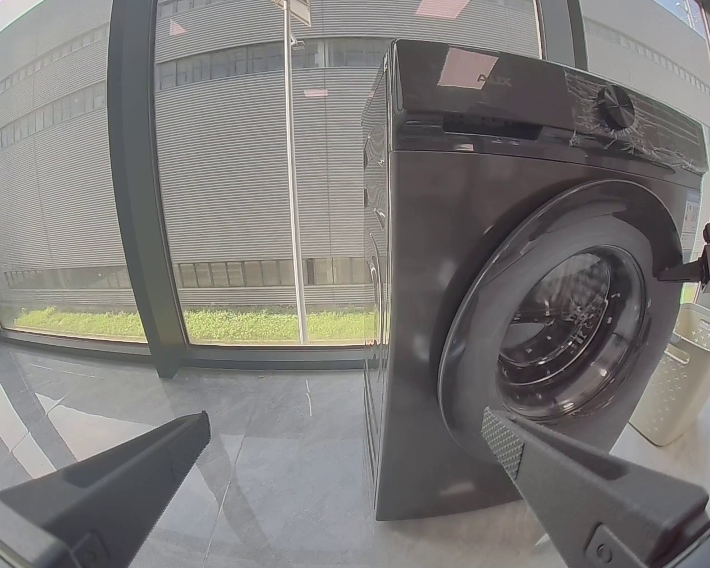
Question: Estimate the real-world distance between the surface at column 412, row 245 and the surface at column 505, row 230. Round it.
Answer: Approximately 11 centimeters

Question: Who's farther from the camera here, the surface at column 505, row 230 or the surface at column 329, row 282?
Answer: The surface at column 329, row 282

Question: Can you tell me which is farther away, the surface at column 361, row 447 or the surface at column 412, row 245?
Answer: The surface at column 361, row 447

Question: How far does the camera sit from the surface at column 503, row 201? Round it.
Answer: Approximately 30 centimeters

Question: Which of the surface at column 349, row 448 and the surface at column 441, row 252 is at the front, depth-wise?
Answer: The surface at column 441, row 252

Question: What is the distance between the surface at column 329, row 282 and the surface at column 503, row 201, measured point to point? Round it.
Answer: Approximately 76 centimeters

